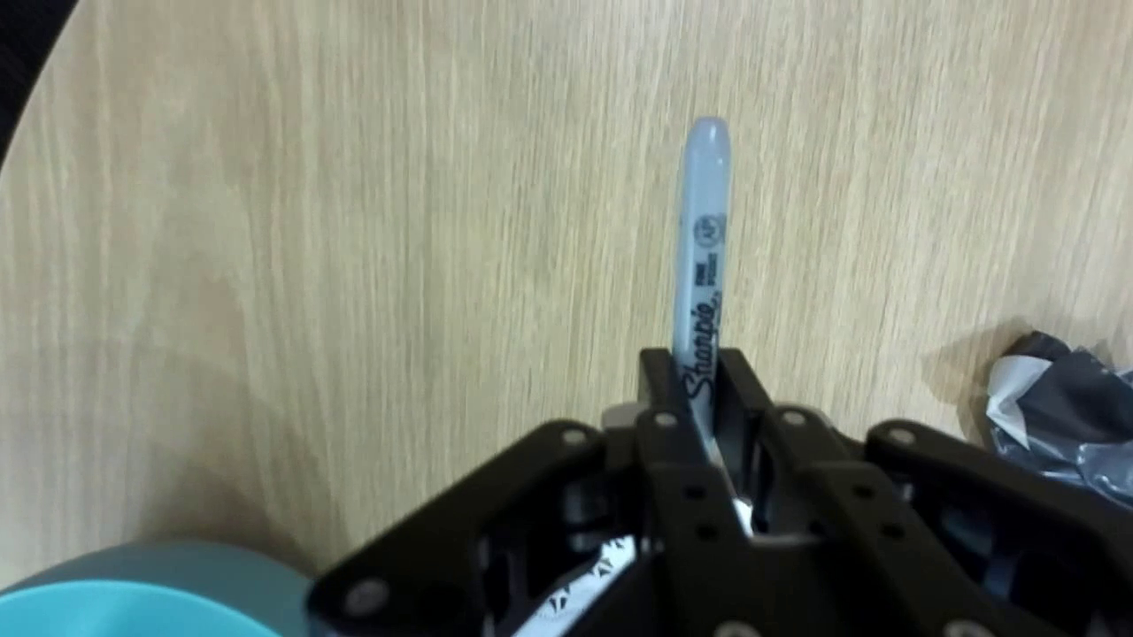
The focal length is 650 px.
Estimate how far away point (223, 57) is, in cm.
23.4
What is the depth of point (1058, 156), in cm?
26.2
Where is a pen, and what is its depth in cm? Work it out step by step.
Location: (705, 166)
Endpoints: (677, 278), (722, 281)
Apparent size = sqrt((722 - 677)**2 + (281 - 278)**2) = 45 px
Actual size ~ 1.1 cm
Depth = focal length * actual size / apparent size = 650 * 1.1 / 45 = 15.9 cm
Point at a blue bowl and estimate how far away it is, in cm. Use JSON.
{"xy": [171, 589], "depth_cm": 20.1}
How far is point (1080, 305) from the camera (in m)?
0.277
